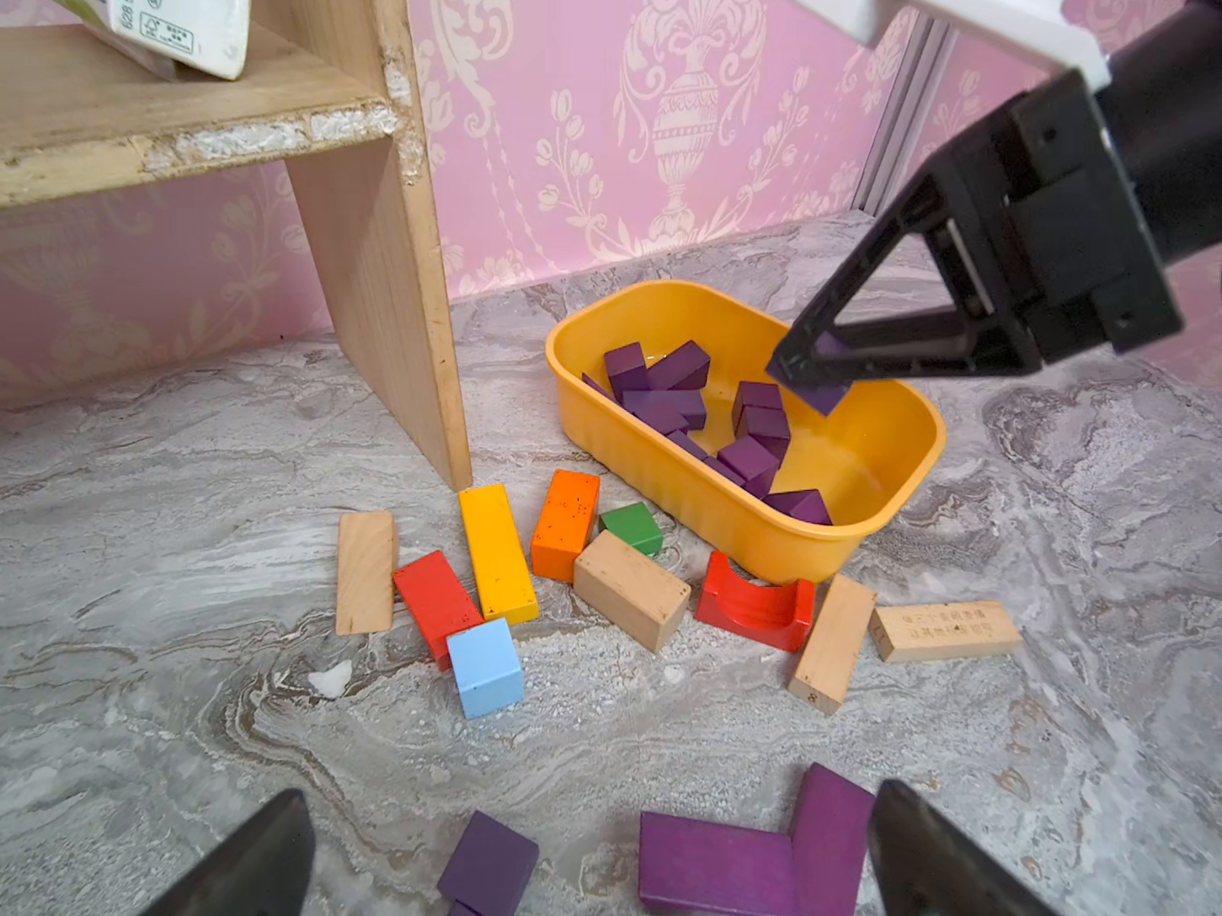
**Question:** Measure the width of the light-blue cube at column 484, row 657 from the image. Report lengths in mm. Answer in JSON.
**Answer:** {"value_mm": 30}

**Question:** Tell me the distance from the camera to the light-blue cube at column 484, row 657. Report lengths in mm. Answer in JSON.
**Answer:** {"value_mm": 271}

**Question:** Is the shallow yellow-orange plastic storage bin at column 861, row 453 nearer to the camera than the orange block at column 562, row 534, or the other way round? Answer in JSON.
**Answer:** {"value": "orange block"}

